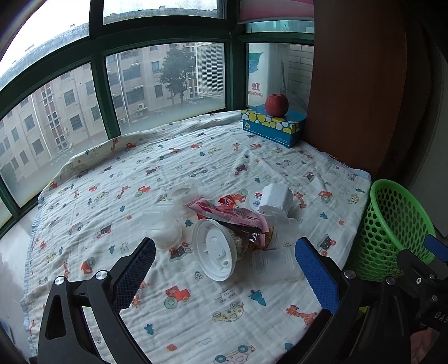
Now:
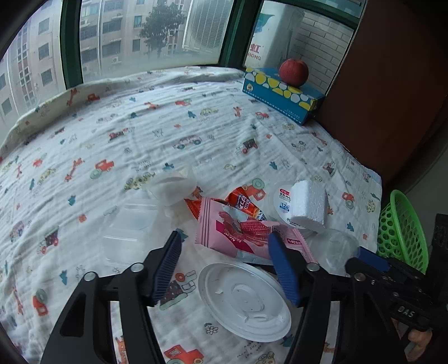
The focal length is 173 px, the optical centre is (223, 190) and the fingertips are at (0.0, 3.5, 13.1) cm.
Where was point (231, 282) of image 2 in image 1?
[209, 237]
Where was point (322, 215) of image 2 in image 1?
[281, 203]
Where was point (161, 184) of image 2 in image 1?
[178, 196]
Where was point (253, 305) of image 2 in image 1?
[219, 251]
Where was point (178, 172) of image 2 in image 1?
[186, 186]
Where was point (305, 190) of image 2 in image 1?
[270, 189]
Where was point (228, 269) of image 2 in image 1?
[208, 228]
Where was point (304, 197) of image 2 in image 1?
[268, 193]
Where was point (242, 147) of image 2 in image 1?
[235, 171]
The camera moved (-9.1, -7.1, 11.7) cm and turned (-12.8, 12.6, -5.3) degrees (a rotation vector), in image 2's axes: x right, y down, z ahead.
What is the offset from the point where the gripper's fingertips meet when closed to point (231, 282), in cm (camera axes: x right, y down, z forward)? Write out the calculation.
In image 1: (209, 237)
Lens distortion: too large to triangulate
Depth by eye ≈ 14.2 cm
Right of the camera ≈ 0.8 cm
Down from the camera ≈ 8.5 cm
From the fingertips = (right, down, depth) - fingertips = (0.8, 8.5, 14.2) - (0.0, 3.5, 13.1) = (0.8, 5.0, 1.1) cm
Between the fingers? no
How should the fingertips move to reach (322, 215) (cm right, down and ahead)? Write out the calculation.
In image 1: (281, 203)
Lens distortion: too large to triangulate
Depth by eye ≈ 19.7 cm
Right of the camera ≈ 12.8 cm
Down from the camera ≈ 3.3 cm
From the fingertips = (right, down, depth) - fingertips = (12.8, 3.3, 19.7) - (0.0, 3.5, 13.1) = (12.8, -0.2, 6.6) cm
Between the fingers? no
